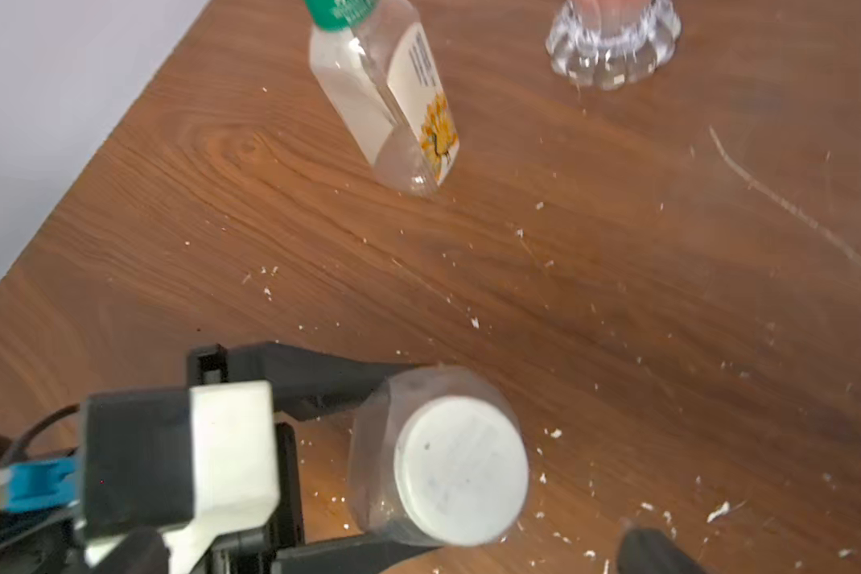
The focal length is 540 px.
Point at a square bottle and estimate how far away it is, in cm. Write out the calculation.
Position in the image: (373, 72)
Opposite edges: (310, 68), (412, 5)
Apparent size = √((412 - 310)² + (68 - 5)²) = 120 px
Physical size ≈ 6.9 cm
Distance from the camera = focal length × physical size / apparent size = 540 × 6.9 / 120 = 31.1 cm
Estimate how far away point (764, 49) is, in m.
0.383
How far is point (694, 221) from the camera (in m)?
0.346
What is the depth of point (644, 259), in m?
0.346
